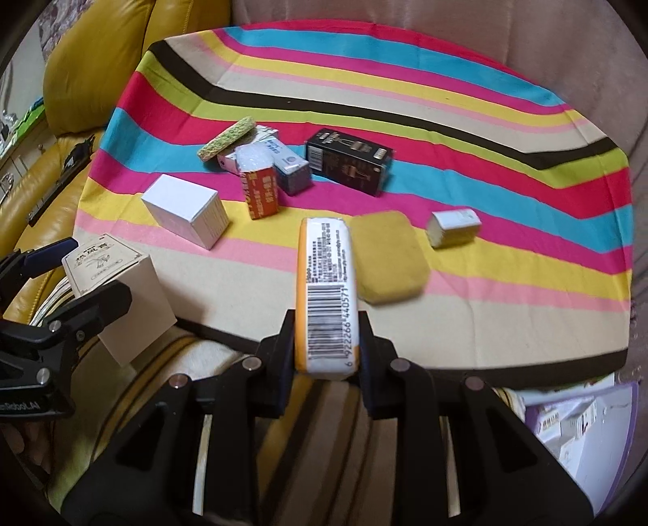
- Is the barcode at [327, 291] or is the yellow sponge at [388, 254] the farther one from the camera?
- The yellow sponge is deeper.
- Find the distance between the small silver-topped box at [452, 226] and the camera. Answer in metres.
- I'd estimate 0.192 metres.
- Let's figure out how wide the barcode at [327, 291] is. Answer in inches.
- I'd put it at 0.6 inches.
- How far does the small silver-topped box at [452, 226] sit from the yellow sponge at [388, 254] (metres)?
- The distance is about 0.071 metres.
